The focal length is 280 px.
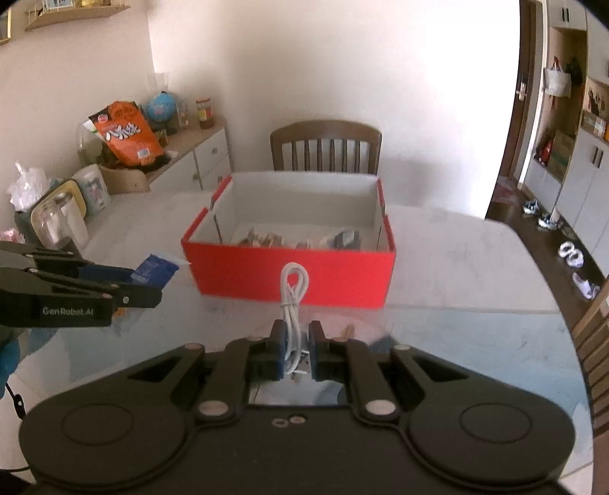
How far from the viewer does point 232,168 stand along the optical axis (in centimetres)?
133.2

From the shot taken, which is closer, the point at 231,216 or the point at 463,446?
the point at 463,446

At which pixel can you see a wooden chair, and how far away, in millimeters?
(326,130), 1060 millimeters

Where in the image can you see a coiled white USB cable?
[293, 301]

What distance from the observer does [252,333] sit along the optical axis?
37.4 centimetres

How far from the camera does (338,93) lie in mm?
1005

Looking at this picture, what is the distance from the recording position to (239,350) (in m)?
0.086

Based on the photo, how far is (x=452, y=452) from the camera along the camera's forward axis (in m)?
0.038

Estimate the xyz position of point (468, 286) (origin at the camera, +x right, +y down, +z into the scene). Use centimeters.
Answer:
(28.7, 4.4, 41.4)

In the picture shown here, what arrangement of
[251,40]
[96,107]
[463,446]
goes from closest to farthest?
[463,446] < [96,107] < [251,40]

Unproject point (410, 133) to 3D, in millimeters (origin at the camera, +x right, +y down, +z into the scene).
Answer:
(477, -540, 1054)

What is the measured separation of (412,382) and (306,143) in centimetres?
116.9

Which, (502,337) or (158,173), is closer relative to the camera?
(502,337)

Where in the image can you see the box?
(289, 274)

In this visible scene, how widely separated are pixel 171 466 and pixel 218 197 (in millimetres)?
461

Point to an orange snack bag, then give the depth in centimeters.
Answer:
(128, 135), 65.6 centimeters

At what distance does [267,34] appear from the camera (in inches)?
34.14

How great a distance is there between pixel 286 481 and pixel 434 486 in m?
0.025

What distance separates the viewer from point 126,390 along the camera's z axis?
0.184ft

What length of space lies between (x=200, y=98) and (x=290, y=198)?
3.150 ft

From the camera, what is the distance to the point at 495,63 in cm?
72.3

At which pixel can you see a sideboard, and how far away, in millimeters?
(190,160), 942 millimeters

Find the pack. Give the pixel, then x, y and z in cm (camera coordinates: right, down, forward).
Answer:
(156, 269), at (-11.7, 0.7, 21.5)
